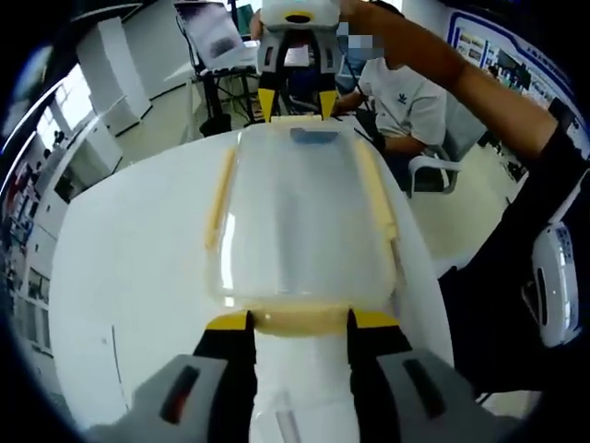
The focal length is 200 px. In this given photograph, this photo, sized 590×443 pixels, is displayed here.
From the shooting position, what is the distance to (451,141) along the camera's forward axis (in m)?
0.64

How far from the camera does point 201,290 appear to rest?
241mm

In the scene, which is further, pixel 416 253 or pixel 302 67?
pixel 302 67

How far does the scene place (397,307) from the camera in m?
0.22

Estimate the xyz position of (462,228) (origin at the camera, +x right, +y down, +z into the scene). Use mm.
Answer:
(1231, 60, 1096)

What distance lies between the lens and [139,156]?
1670mm

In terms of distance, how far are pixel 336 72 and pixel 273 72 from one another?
7.2cm

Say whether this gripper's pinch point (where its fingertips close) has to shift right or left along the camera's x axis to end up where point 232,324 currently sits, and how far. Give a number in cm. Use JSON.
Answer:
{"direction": "left", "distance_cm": 3.3}

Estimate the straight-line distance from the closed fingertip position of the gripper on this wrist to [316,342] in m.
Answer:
0.13

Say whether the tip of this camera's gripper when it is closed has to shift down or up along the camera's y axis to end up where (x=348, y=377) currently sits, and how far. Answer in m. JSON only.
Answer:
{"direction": "down", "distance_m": 0.144}

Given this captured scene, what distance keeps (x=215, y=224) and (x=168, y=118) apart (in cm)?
309.4

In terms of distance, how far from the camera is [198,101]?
2.13m

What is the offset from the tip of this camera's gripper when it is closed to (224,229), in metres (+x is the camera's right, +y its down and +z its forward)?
(-0.062, -0.043, 0.033)

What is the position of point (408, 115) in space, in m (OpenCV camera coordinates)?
(0.419, -0.403, 0.585)

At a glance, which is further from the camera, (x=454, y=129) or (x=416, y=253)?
(x=454, y=129)

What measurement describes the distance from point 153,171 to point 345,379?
22.66 inches

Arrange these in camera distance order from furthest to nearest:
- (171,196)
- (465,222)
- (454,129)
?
1. (465,222)
2. (454,129)
3. (171,196)

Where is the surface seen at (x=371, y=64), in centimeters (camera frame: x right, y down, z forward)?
(31.5, -68.5, 60.4)

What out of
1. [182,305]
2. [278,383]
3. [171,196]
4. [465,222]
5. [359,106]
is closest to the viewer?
[278,383]

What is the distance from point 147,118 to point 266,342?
3.93m

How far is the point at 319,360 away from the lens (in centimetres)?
19.3

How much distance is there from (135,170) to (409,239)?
0.68 m

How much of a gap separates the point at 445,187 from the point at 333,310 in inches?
39.76

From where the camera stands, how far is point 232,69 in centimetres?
33.6

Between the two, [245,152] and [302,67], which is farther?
[302,67]

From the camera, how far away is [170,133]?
71.53 inches

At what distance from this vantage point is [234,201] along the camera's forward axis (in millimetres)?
173
